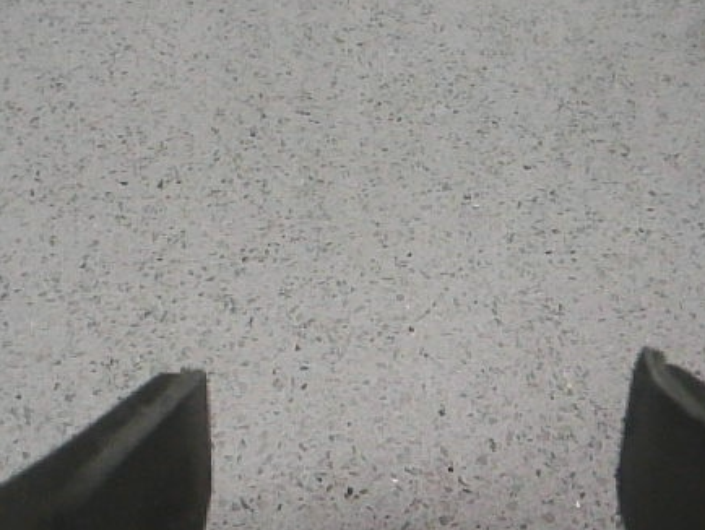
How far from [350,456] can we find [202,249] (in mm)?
99

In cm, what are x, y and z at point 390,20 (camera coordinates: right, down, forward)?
(1.9, -11.9, 38.5)

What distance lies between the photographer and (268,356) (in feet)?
0.935

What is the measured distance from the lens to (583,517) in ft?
0.838

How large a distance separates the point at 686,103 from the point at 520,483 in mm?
202

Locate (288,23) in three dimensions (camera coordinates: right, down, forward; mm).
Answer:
(-31, -115, 381)

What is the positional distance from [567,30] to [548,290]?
0.154 m

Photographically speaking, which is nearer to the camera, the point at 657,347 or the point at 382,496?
the point at 382,496

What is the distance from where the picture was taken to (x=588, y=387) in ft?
0.918

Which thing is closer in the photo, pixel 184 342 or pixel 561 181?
pixel 184 342

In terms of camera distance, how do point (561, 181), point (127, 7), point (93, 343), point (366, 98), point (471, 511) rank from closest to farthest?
1. point (471, 511)
2. point (93, 343)
3. point (561, 181)
4. point (366, 98)
5. point (127, 7)

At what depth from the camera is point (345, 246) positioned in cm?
31.1

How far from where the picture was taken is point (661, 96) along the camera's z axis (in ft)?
1.181

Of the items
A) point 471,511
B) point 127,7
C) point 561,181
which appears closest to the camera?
point 471,511

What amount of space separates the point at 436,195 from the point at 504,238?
3.4 cm

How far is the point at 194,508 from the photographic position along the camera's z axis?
0.111 m

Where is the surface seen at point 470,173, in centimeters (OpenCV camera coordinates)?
(5.0, -3.9, 33.2)

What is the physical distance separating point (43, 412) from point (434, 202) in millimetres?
161

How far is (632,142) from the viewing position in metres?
0.344

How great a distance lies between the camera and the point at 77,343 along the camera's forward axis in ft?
0.941

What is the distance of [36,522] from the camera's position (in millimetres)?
77

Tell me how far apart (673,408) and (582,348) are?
0.638ft

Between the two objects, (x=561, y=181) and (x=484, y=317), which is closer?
(x=484, y=317)
